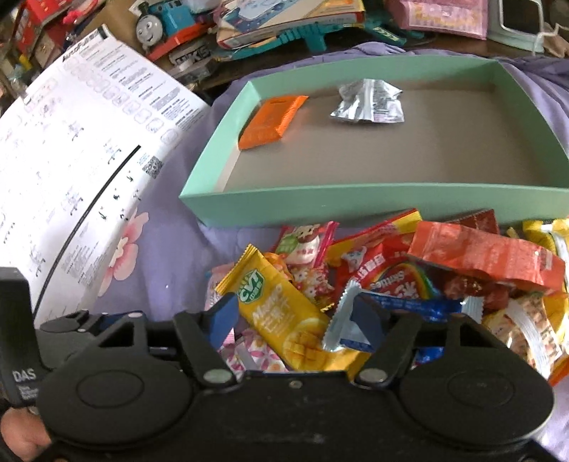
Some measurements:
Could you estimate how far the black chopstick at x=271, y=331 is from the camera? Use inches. not found
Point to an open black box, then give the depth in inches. open black box not visible
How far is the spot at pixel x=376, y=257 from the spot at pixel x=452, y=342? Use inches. approx. 4.8 inches
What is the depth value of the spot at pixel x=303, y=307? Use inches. approx. 7.1 inches
